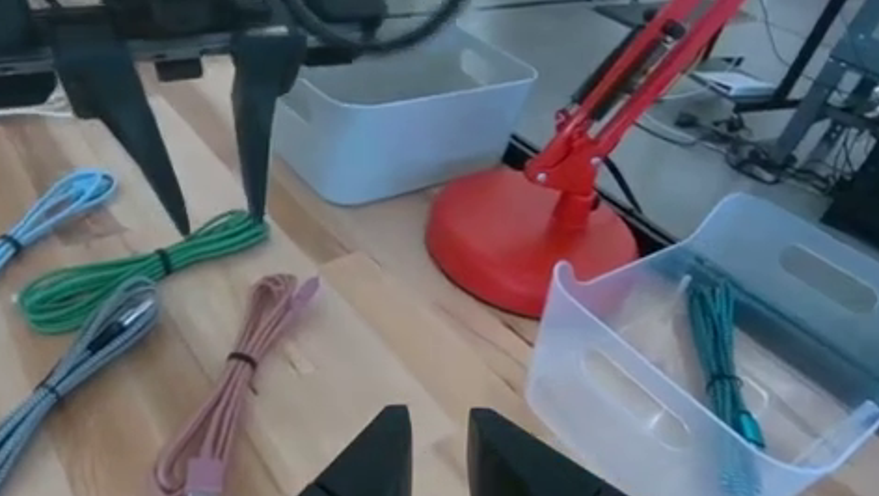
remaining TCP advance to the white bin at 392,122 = 33.1 centimeters
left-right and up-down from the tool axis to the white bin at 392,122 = 0.5 centimeters left, 4.2 centimeters up
